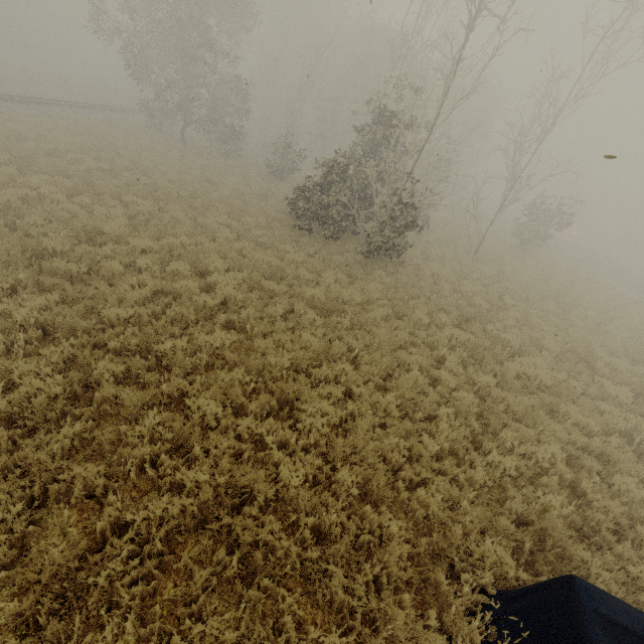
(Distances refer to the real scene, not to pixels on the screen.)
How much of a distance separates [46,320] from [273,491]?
5.42 meters

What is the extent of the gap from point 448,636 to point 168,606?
132 inches

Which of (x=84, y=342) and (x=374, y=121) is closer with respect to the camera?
(x=84, y=342)

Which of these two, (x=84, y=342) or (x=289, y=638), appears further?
(x=84, y=342)

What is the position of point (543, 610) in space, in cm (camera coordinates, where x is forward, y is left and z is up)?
(351, -242, -314)

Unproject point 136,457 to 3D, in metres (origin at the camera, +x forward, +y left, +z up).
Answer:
(4.56, 2.63, -1.92)

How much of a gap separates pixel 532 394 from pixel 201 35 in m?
25.8

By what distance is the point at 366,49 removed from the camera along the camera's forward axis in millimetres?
30938

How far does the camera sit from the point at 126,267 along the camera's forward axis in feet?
30.0

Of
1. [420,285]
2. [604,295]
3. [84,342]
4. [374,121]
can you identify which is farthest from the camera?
[604,295]

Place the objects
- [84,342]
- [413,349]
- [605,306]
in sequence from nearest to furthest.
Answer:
1. [84,342]
2. [413,349]
3. [605,306]

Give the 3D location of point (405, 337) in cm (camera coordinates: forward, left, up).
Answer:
(929, -239, -45)

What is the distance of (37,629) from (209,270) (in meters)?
7.78

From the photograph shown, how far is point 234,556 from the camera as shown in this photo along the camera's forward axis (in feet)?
12.6

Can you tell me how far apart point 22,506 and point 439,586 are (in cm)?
516

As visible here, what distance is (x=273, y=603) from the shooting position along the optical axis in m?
3.81

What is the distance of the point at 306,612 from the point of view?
12.5ft

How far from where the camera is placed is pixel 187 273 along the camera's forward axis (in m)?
8.88

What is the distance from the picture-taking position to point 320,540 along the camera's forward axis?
4.51 m

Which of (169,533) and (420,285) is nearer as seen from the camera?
(169,533)

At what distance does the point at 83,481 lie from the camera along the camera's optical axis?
4.10 meters
